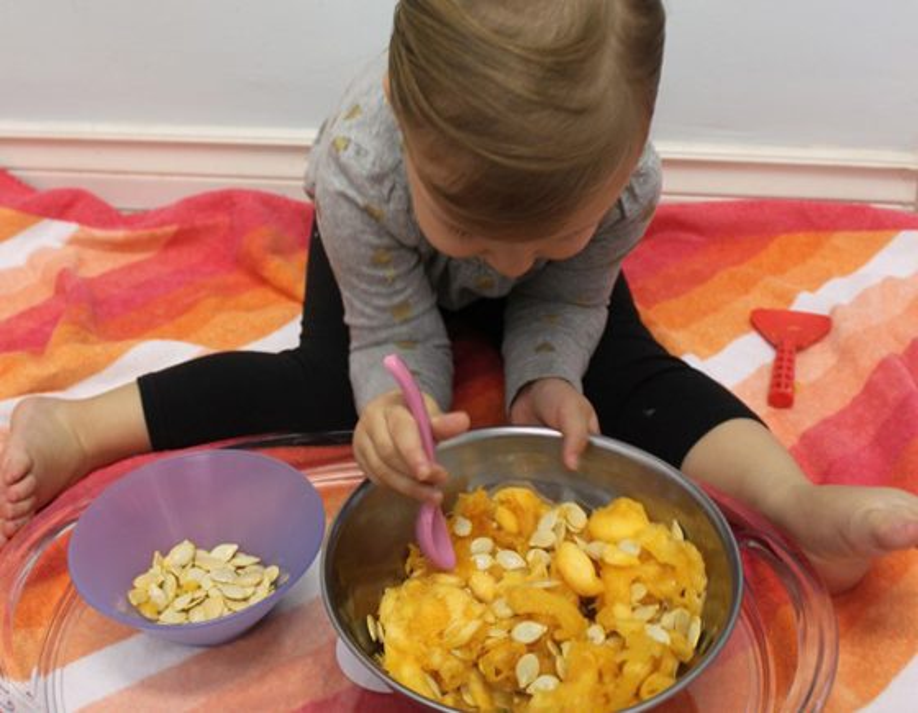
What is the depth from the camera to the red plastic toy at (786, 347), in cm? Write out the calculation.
Opposite edges: (786, 309), (786, 409)
Actual size across the line of sight ≈ 9.3 cm
Size in the image = 409 - 309 = 100 px
Focal length ≈ 1050 px
Distance from the camera = focal length * actual size / size in the image = 1050 * 9.3 / 100 = 97.7 cm
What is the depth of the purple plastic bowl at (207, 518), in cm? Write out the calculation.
Opposite edges: (68, 546), (320, 546)
Actual size across the line of sight ≈ 17.8 cm
Size in the image = 320 - 68 = 252 px
Distance from the camera = focal length * actual size / size in the image = 1050 * 17.8 / 252 = 74.2 cm
